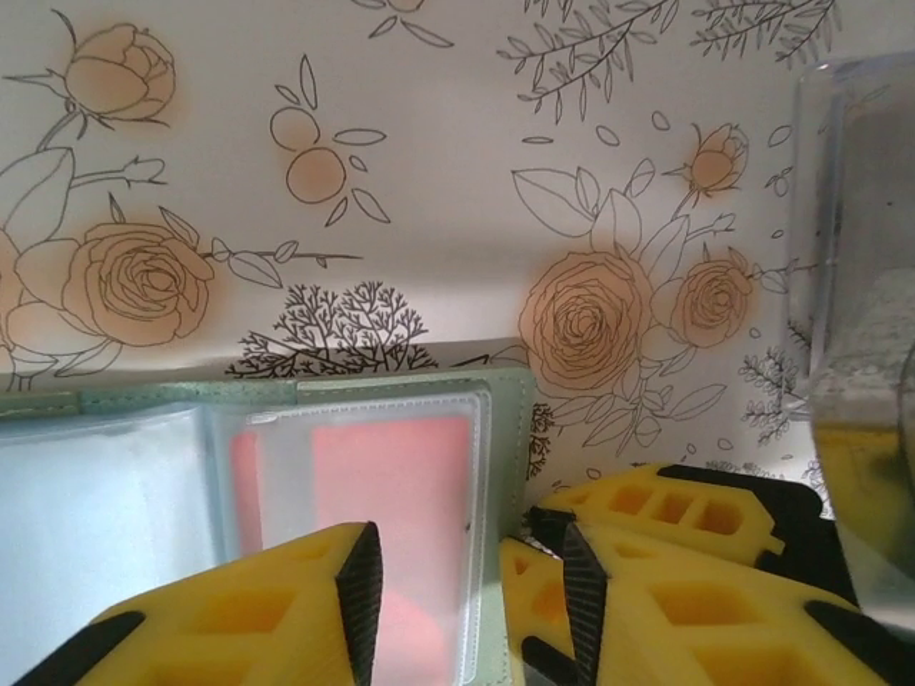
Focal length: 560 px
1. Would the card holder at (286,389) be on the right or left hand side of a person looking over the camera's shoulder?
left
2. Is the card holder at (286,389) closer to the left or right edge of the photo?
left
